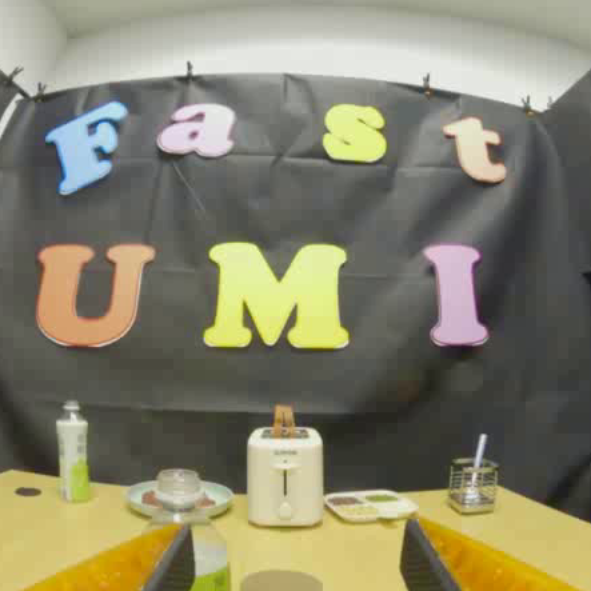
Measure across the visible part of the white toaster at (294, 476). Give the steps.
True size ≈ 11.9 cm
Edge pixels: (247, 476), (323, 476)
Size in the image = 323 − 247 = 76 px
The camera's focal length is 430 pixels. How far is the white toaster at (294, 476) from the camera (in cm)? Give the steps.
Distance = focal length × true size ÷ size in the image = 430 × 11.9 ÷ 76 = 67.3 cm
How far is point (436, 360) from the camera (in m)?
0.998
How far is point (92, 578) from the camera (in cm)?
9.8
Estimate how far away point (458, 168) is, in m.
1.060
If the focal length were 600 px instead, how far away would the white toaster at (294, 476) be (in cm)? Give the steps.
Distance = focal length × true size ÷ size in the image = 600 × 11.9 ÷ 76 = 93.9 cm
